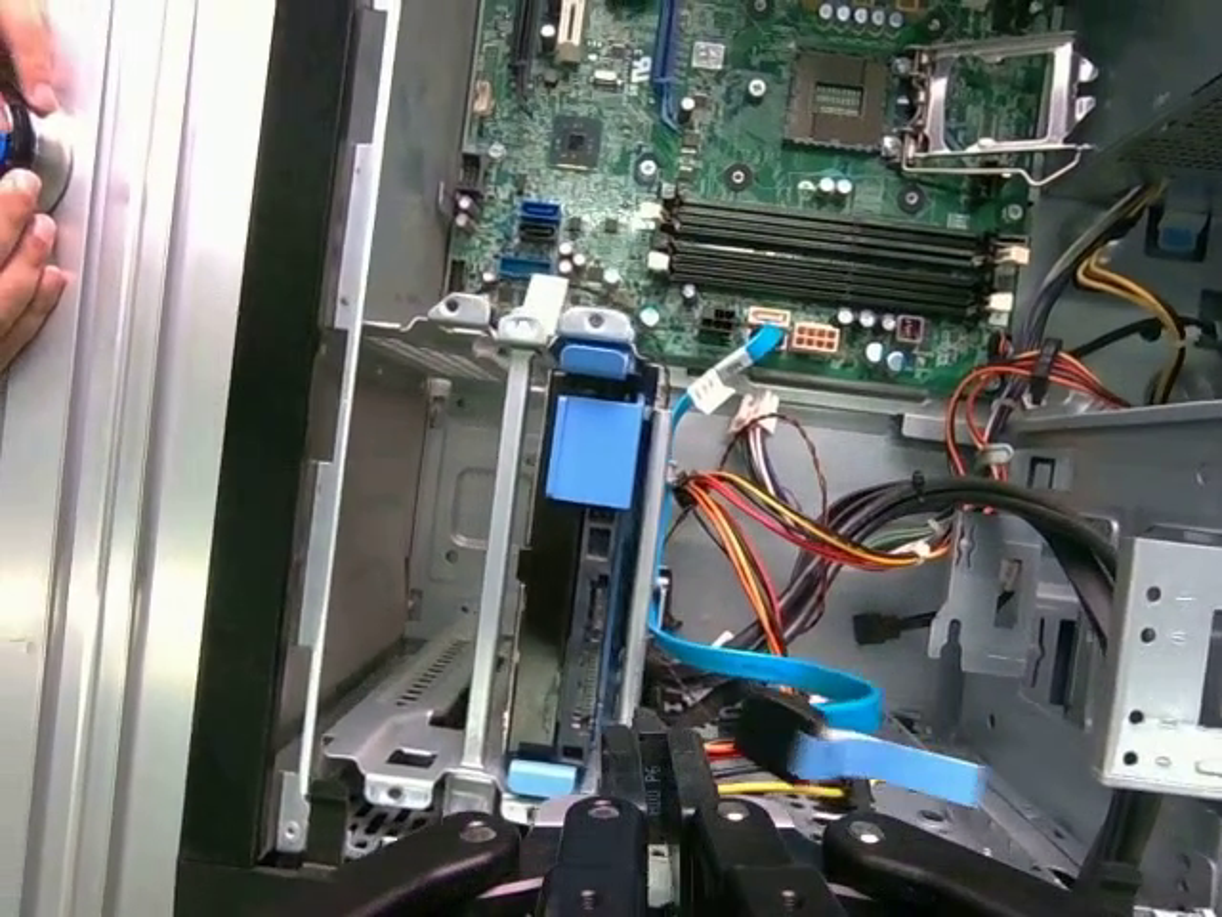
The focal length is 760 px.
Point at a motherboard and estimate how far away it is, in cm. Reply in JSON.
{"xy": [690, 157], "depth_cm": 32.6}
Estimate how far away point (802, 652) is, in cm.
34.3
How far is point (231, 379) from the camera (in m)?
0.17
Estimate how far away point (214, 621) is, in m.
0.17
